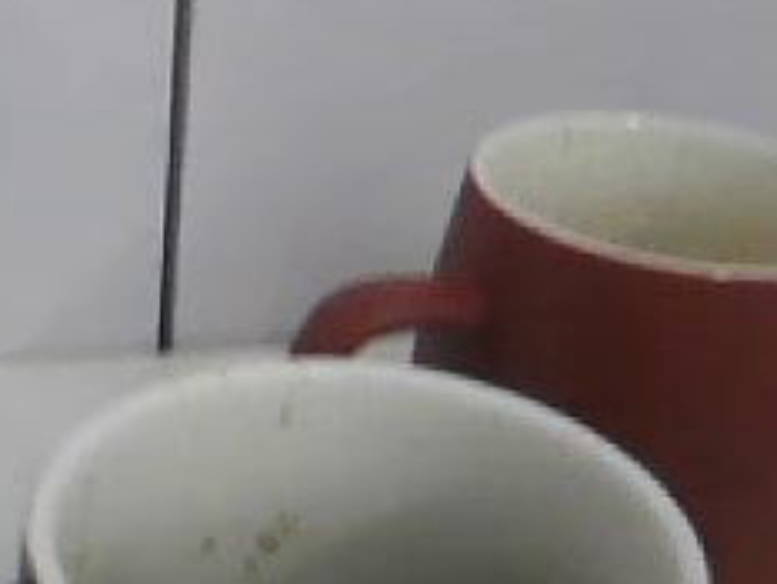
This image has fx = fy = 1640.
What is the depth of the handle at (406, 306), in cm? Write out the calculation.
Real span ~ 3.3 cm
Edge pixels: (300, 327), (480, 292)
Span in pixels = sqrt((480 - 300)**2 + (327 - 292)**2) = 183 px
Distance from the camera = focal length * real span / span in pixels = 1640 * 3.3 / 183 = 29.6 cm
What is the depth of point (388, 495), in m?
0.233
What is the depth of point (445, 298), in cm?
29.6
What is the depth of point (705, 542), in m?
0.291
